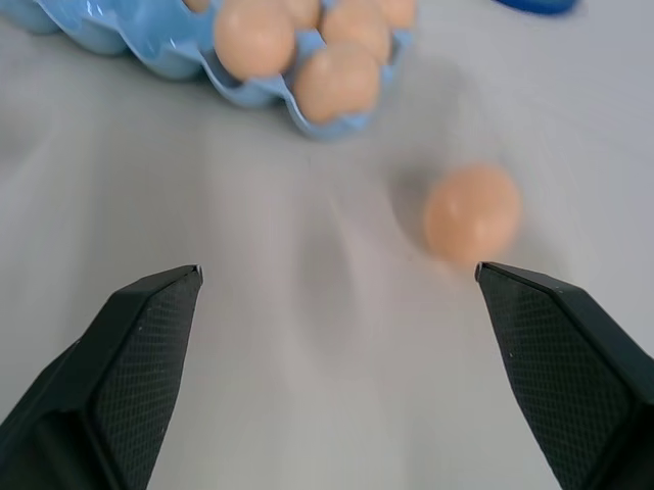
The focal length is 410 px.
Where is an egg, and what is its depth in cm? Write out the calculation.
Location: (473, 209)
Opposite edges: (424, 215), (520, 215)
Size in the image = 520 - 424 = 96 px
True size ≈ 4.5 cm
Distance from the camera = focal length × true size / size in the image = 410 × 4.5 / 96 = 19.2 cm
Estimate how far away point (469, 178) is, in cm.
19.9
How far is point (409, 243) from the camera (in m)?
0.20
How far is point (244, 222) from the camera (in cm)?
19.5
